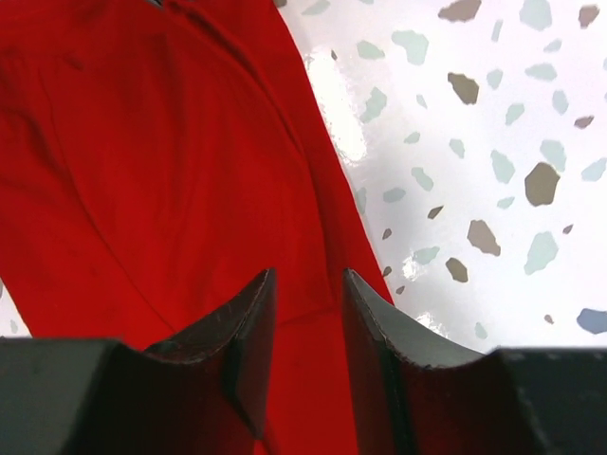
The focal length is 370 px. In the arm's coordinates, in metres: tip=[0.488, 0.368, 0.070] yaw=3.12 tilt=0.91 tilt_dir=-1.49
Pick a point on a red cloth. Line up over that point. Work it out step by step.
Red cloth: pixel (169, 165)
Where the gripper would land: (320, 270)
Gap right in the image ≈ -0.084 m
Gap up in the image ≈ 0.057 m
Image right, in the arm's axes = (cos(yaw), sin(yaw)) = (cos(3.12), sin(3.12)) = (-1.000, 0.022)
Image up, in the arm's axes = (-sin(yaw), cos(yaw)) = (-0.022, -1.000)
Move = gap right · image right + gap up · image up = -0.084 · (-1.000, 0.022) + 0.057 · (-0.022, -1.000) = (0.083, -0.059) m
New position = tip + move = (0.488, 0.368) + (0.083, -0.059) = (0.571, 0.309) m
Length of the move = √(0.083² + (-0.059)²) = 0.102 m
Lined up before the move (within 0.02 m)? 0.102 ≥ 0.02, so no
